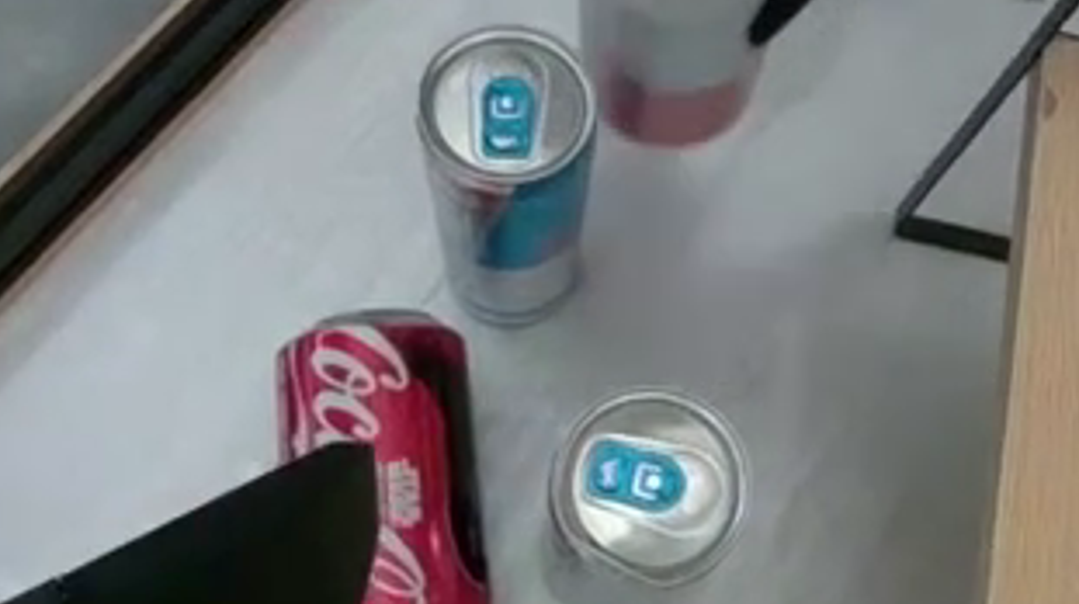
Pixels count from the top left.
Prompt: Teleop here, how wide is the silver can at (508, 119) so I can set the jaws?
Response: I'd put it at 4.6 cm.

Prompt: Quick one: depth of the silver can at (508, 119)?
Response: It's 32.2 cm away.

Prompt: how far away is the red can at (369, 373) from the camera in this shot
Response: The depth is 36.1 cm.

